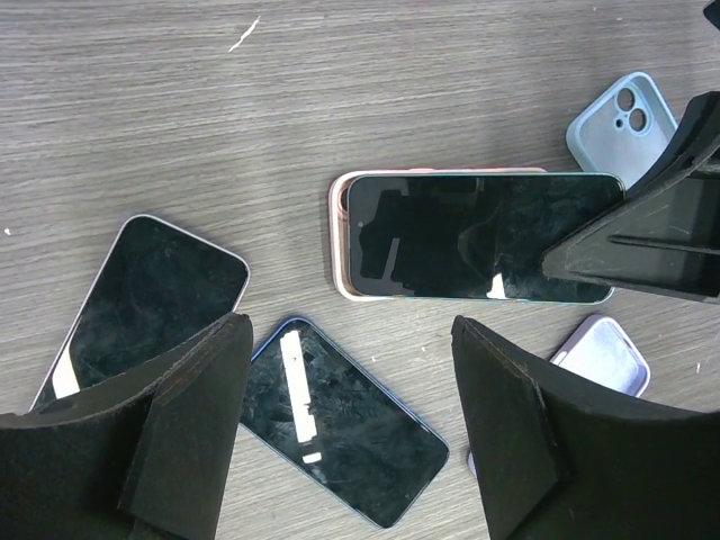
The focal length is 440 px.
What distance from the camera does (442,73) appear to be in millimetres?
273

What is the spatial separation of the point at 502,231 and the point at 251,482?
0.209 m

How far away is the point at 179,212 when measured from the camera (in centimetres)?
24.0

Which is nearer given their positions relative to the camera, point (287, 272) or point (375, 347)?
point (287, 272)

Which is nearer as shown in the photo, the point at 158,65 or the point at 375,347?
the point at 158,65

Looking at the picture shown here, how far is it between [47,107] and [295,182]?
0.420 ft

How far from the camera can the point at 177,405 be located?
3.49 inches

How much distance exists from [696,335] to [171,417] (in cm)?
41.5

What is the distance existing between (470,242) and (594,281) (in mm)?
66

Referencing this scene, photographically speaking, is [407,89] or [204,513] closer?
[204,513]

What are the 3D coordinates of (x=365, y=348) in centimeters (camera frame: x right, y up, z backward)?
(0.3, -4.8, -27.9)

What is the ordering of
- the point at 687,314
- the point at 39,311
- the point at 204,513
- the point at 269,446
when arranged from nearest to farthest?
the point at 204,513, the point at 39,311, the point at 269,446, the point at 687,314

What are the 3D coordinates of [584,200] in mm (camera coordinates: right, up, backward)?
(116, 37, -229)

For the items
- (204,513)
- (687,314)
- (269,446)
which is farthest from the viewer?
(687,314)

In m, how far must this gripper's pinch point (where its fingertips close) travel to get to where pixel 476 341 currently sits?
0.044

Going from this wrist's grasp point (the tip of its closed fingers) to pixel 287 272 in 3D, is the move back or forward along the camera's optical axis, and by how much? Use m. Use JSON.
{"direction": "forward", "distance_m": 0.111}

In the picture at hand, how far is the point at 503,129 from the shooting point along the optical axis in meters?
0.289

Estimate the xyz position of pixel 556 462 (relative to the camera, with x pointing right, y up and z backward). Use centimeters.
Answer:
(3.3, -3.2, -7.4)

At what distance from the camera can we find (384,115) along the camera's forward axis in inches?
10.48

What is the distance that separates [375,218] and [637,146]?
214 mm

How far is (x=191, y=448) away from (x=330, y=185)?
0.189m

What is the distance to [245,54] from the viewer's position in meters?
0.241

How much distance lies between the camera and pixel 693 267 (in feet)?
0.700

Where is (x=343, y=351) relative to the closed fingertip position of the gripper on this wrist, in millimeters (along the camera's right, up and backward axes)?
(-7, -30, -119)

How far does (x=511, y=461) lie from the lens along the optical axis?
0.095 meters

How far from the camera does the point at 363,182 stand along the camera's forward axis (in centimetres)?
24.7

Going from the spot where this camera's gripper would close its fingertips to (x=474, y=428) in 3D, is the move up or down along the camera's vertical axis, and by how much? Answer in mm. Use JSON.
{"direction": "down", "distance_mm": 26}
